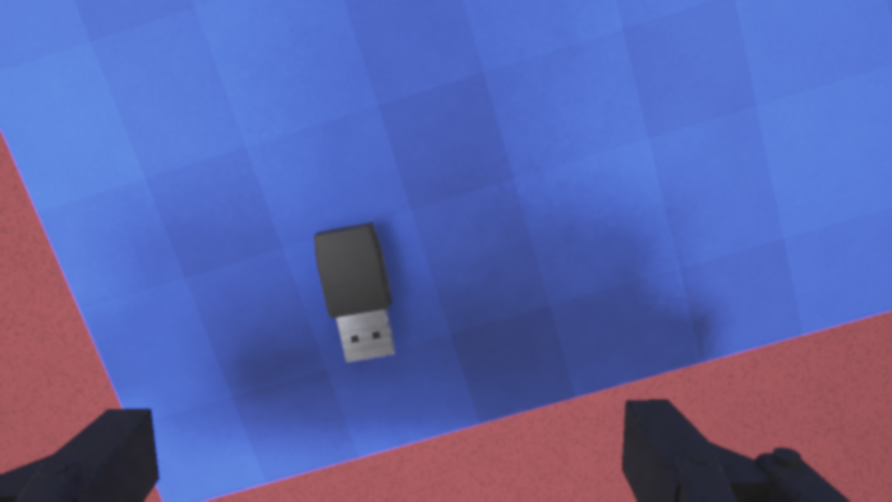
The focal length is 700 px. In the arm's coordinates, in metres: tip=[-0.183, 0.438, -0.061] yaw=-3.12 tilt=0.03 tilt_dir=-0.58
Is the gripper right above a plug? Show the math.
Plug: at (356, 289)
Going straight down, the gripper lands at: (400, 386)
Offset right in the picture ≈ -0.009 m
Offset up in the picture ≈ 0.027 m
Picture right, in the arm's axes = (cos(yaw), sin(yaw)) = (cos(-3.12), sin(-3.12)) = (-1.000, -0.022)
Picture up, in the arm's axes = (-sin(yaw), cos(yaw)) = (0.022, -1.000)
Move = offset right × picture right + offset up × picture up = -0.009 × (-1.000, -0.022) + 0.027 × (0.022, -1.000) = (0.010, -0.027) m
Target = tip + move = (-0.183, 0.438) + (0.010, -0.027) = (-0.173, 0.411) m
Distance to move = √(0.010² + (-0.027)²) = 0.029 m
Lined up (within 0.02 m)? 0.029 ≥ 0.02, so no
